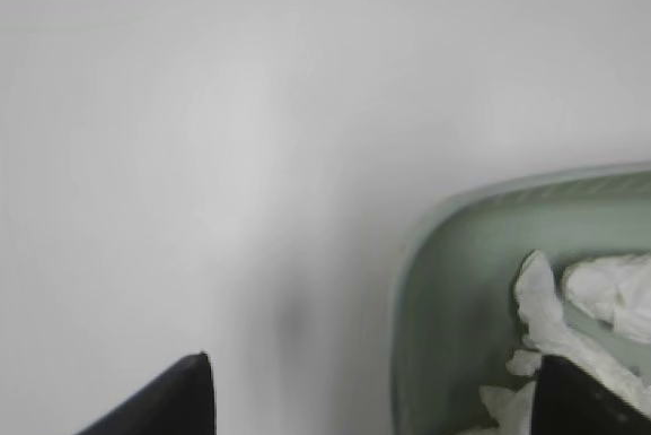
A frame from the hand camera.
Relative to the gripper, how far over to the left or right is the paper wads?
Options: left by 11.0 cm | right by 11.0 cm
right by 11.0 cm
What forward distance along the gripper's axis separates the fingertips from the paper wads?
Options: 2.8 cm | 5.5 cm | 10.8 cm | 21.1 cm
10.8 cm
